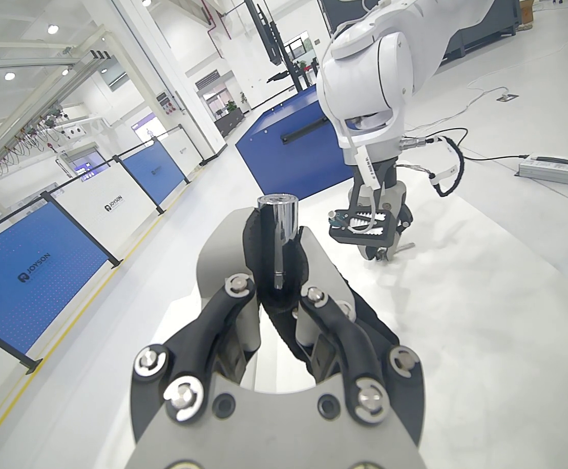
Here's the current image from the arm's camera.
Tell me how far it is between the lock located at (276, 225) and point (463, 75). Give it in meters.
Around 3.81 m

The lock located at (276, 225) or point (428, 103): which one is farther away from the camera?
Point (428, 103)

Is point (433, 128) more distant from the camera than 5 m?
Nope

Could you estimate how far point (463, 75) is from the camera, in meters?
Around 2.72 m

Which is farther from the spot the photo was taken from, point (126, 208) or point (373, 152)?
Point (126, 208)

